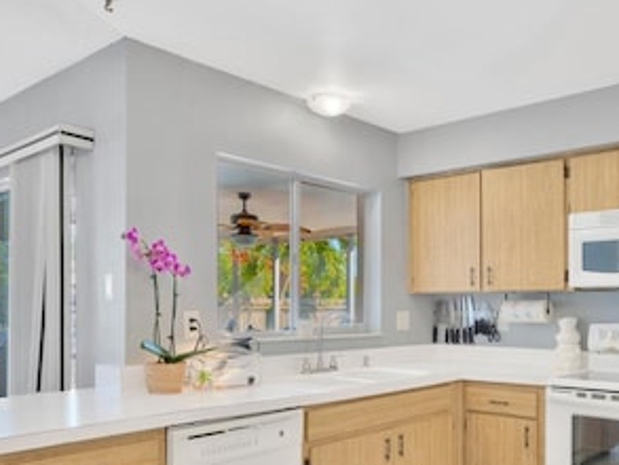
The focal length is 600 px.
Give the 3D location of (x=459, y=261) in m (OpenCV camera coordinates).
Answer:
(1.00, 0.19, 3.83)

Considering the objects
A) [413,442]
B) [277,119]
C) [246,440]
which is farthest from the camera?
[277,119]

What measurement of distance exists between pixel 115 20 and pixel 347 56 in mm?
1002

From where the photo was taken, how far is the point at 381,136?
409 centimetres

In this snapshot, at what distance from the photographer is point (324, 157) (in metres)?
3.70

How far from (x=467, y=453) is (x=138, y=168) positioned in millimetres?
2278

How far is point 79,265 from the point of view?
10.1 ft

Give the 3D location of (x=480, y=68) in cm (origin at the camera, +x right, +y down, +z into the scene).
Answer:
(88, -81, 304)

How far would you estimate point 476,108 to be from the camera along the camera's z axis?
364 centimetres

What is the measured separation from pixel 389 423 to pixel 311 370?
0.67 meters

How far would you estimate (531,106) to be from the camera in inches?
139

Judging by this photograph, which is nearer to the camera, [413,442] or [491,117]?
[413,442]

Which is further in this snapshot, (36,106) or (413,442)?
(36,106)

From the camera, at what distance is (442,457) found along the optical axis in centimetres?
309

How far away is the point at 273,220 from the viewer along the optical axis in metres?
3.62

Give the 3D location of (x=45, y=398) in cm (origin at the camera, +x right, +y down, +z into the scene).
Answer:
(-101, 66, 245)

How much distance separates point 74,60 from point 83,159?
51 cm

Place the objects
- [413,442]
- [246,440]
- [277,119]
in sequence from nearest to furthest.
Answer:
1. [246,440]
2. [413,442]
3. [277,119]

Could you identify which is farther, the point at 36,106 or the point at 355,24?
the point at 36,106

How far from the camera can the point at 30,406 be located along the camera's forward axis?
224cm

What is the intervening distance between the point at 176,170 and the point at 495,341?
228 centimetres

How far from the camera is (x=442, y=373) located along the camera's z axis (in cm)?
325

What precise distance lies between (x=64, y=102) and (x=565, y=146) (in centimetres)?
268
